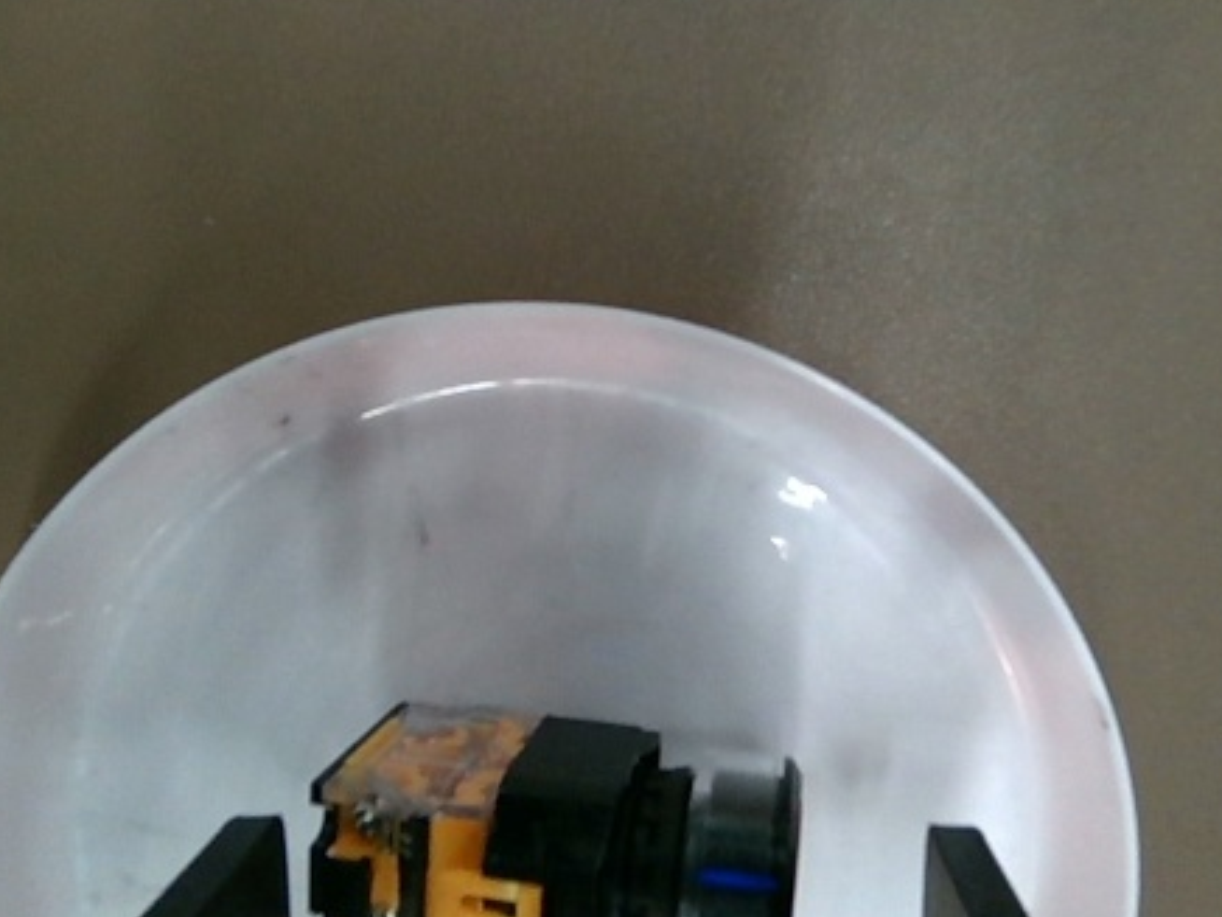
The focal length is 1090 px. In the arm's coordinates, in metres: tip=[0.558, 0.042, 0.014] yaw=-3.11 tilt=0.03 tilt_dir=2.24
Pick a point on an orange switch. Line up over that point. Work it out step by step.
Orange switch: at (553, 884)
Where the gripper would land: (616, 851)
Gap right in the picture ≈ -0.008 m
Gap up in the picture ≈ 0.005 m (measured in the arm's xy plane; from this camera angle, the point appears below the landing spot)
Picture right, in the arm's axes = (cos(yaw), sin(yaw)) = (cos(-3.11), sin(-3.11)) = (-1.000, -0.032)
Picture up, in the arm's axes = (-sin(yaw), cos(yaw)) = (0.032, -1.000)
Move = gap right × picture right + gap up × picture up = -0.008 × (-1.000, -0.032) + 0.005 × (0.032, -1.000) = (0.008, -0.005) m
Target = tip + move = (0.558, 0.042) + (0.008, -0.005) = (0.566, 0.037) m
Distance to move = √(0.008² + (-0.005)²) = 0.009 m
Already lined up (within 0.02 m)? 0.009 < 0.02, so yes
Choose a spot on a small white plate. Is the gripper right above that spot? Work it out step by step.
Small white plate: at (514, 478)
Where the gripper would land: (616, 851)
Gap right in the picture ≈ -0.015 m
Gap up in the picture ≈ 0.055 m
Picture right, in the arm's axes = (cos(yaw), sin(yaw)) = (cos(-3.11), sin(-3.11)) = (-1.000, -0.032)
Picture up, in the arm's axes = (-sin(yaw), cos(yaw)) = (0.032, -1.000)
Move = gap right × picture right + gap up × picture up = -0.015 × (-1.000, -0.032) + 0.055 × (0.032, -1.000) = (0.017, -0.055) m
Target = tip + move = (0.558, 0.042) + (0.017, -0.055) = (0.575, -0.013) m
Distance to move = √(0.017² + (-0.055)²) = 0.058 m
Lined up (within 0.02 m)? 0.058 ≥ 0.02, so no
